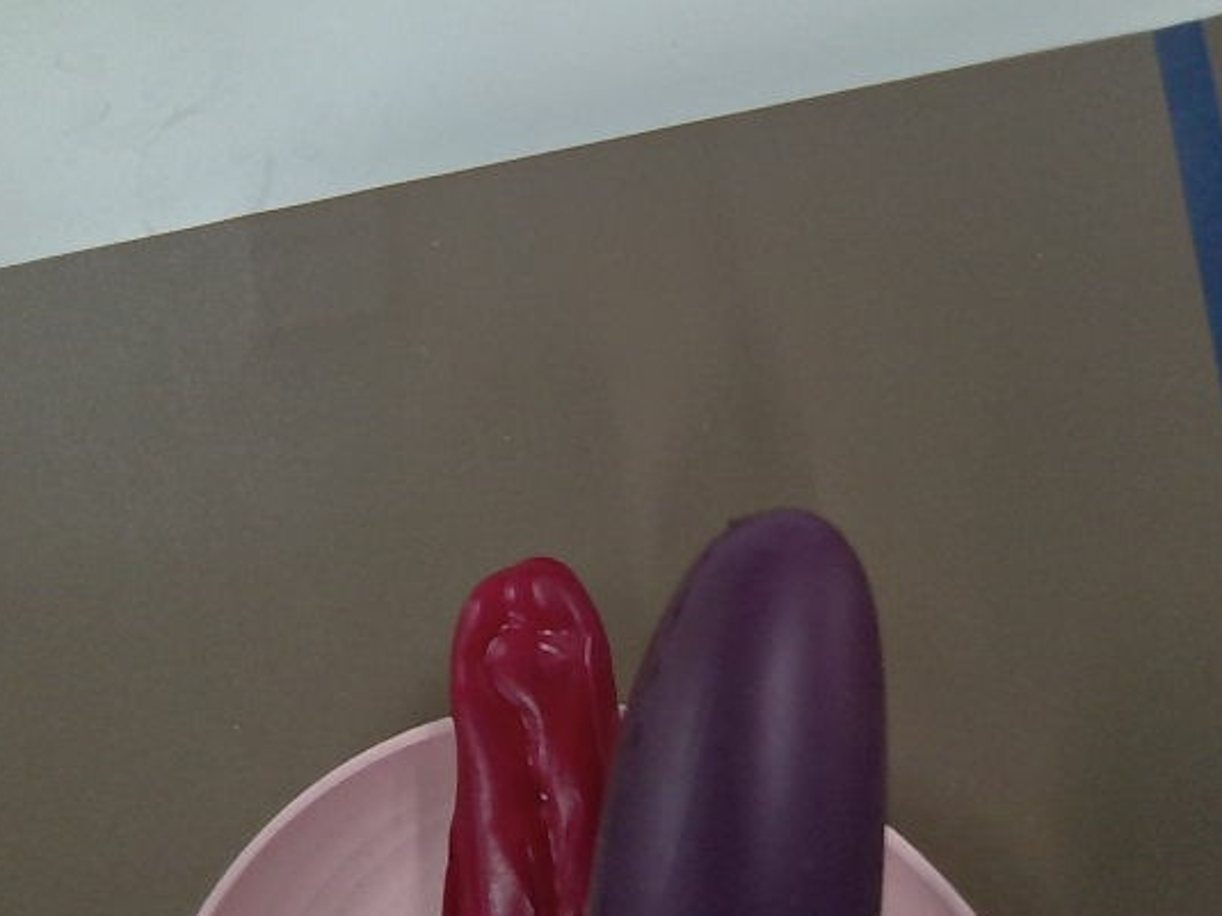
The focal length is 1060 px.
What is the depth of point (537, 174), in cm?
26.9
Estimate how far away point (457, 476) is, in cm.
26.5
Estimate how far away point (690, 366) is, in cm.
25.5
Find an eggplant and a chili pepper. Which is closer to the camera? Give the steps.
Eggplant: at (738, 873), depth ≈ 13.2 cm
Chili pepper: at (535, 697), depth ≈ 19.7 cm
Comparison: 13.2 < 19.7
Closer to the camera: eggplant
